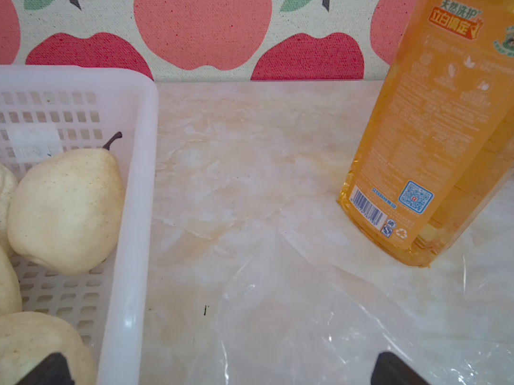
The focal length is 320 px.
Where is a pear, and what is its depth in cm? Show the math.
Position in the image: (69, 195)
Opposite edges: (63, 153), (70, 274)
Size in pixels = sqrt((70 - 63)^2 + (274 - 153)^2) = 121 px
Actual size ≈ 7.3 cm
Distance from the camera = focal length * actual size / size in pixels = 320 * 7.3 / 121 = 19.3 cm
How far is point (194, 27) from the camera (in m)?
0.445
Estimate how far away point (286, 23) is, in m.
0.455
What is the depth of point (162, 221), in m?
0.285
